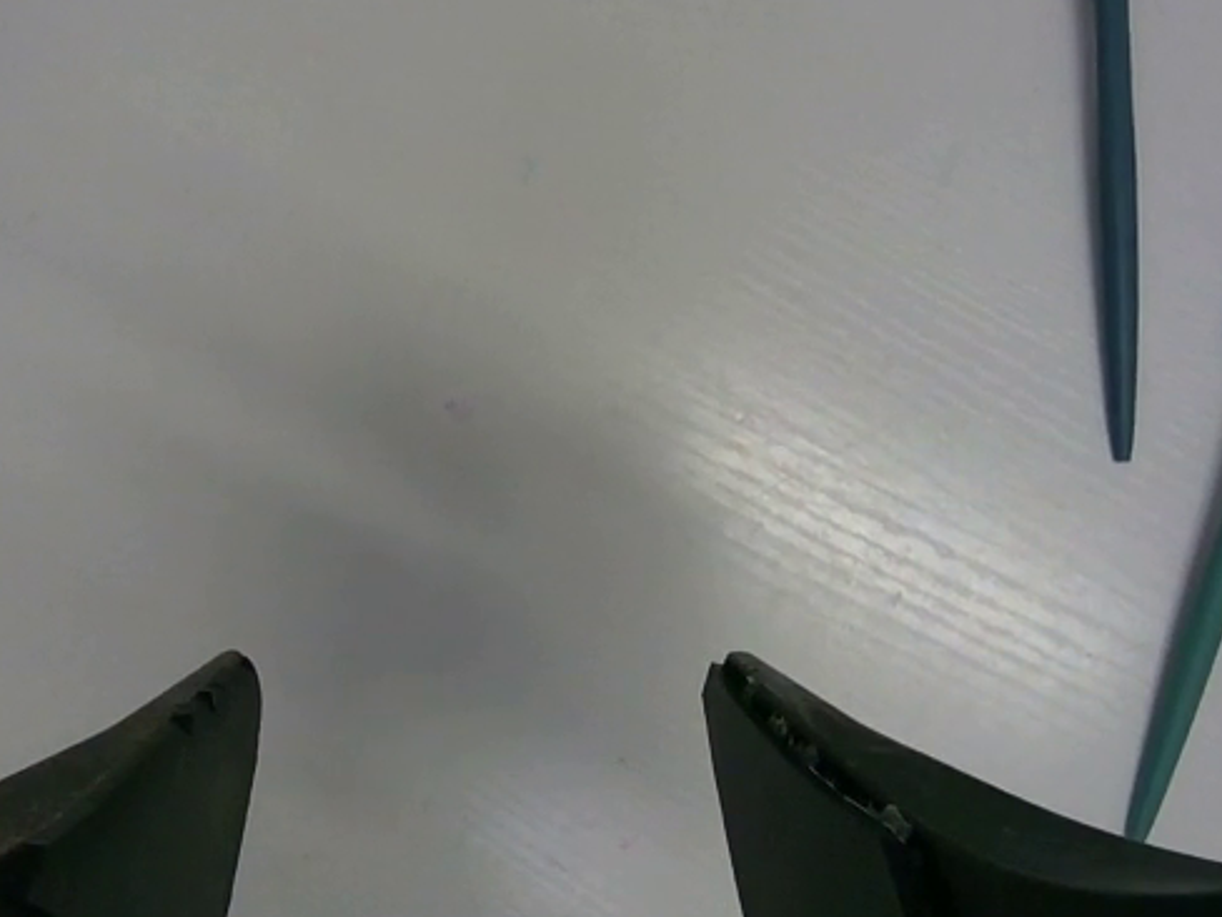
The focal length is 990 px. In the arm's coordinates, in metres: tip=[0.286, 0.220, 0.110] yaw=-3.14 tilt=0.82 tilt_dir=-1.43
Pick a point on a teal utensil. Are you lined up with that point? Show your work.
Teal utensil: at (1198, 650)
Where the gripper would land, going straight down: (538, 589)
Offset right in the image ≈ 0.169 m
Offset up in the image ≈ -0.014 m
Image right, in the arm's axes = (cos(yaw), sin(yaw)) = (cos(-3.14), sin(-3.14)) = (-1.000, -0.002)
Image up, in the arm's axes = (-sin(yaw), cos(yaw)) = (0.002, -1.000)
Move = offset right × image right + offset up × image up = 0.169 × (-1.000, -0.002) + (-0.014) × (0.002, -1.000) = (-0.169, 0.014) m
Target = tip + move = (0.286, 0.220) + (-0.169, 0.014) = (0.117, 0.234) m
Length of the move = √((-0.169)² + 0.014²) = 0.170 m
Lined up (within 0.02 m)? 0.170 ≥ 0.02, so no
